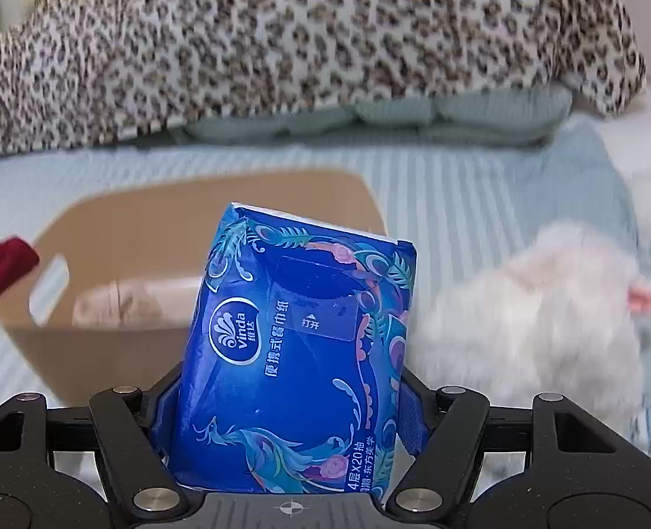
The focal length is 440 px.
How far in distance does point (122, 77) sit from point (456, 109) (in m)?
0.562

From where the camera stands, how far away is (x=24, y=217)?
56.5cm

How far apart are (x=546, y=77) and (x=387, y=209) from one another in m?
0.350

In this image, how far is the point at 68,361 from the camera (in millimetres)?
260

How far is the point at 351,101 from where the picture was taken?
2.155 ft

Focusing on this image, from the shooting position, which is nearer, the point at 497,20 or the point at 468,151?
the point at 497,20

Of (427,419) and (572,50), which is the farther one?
(572,50)

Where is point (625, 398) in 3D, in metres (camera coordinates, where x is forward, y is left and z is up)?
(0.199, -0.169, -0.073)

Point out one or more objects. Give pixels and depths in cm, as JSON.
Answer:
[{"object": "fluffy white plush", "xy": [531, 326], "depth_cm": 25.8}, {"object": "blue tissue pack", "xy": [299, 356], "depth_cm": 11.3}]

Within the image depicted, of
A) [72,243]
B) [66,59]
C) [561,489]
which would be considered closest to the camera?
[561,489]

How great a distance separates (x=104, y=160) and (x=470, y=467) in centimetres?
78.8

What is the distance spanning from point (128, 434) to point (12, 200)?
74.1 centimetres

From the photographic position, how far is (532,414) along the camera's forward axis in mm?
83

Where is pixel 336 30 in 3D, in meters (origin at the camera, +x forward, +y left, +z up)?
(0.593, -0.022, 0.346)

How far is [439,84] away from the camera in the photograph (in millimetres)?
617

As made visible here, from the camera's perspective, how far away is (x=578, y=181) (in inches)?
21.70

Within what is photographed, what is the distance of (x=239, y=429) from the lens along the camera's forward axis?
105 mm

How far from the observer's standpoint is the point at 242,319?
0.114 meters
